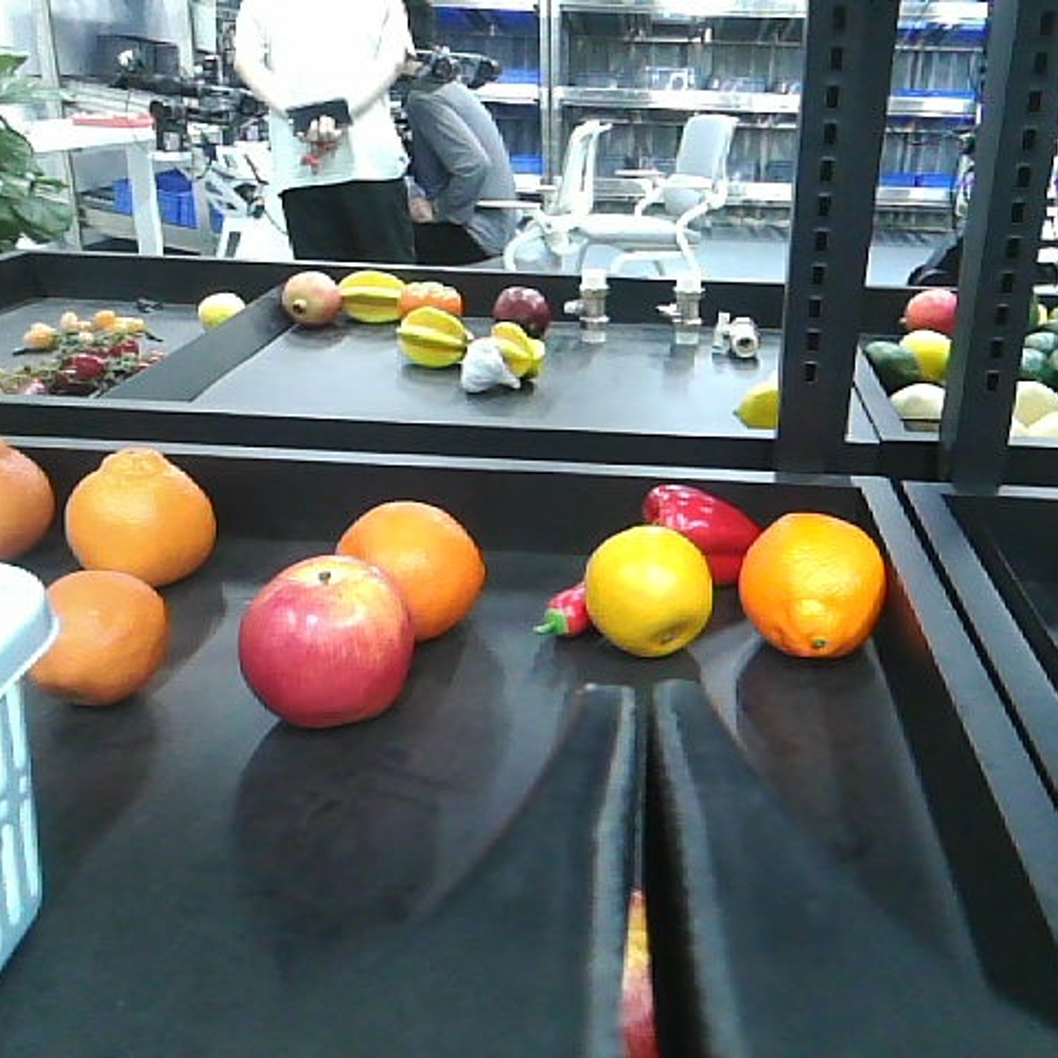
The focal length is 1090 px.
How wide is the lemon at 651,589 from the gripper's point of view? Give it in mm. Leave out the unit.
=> 82
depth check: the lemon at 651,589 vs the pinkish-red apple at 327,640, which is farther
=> lemon
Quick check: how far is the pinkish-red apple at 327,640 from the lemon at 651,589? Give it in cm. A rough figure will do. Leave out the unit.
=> 20
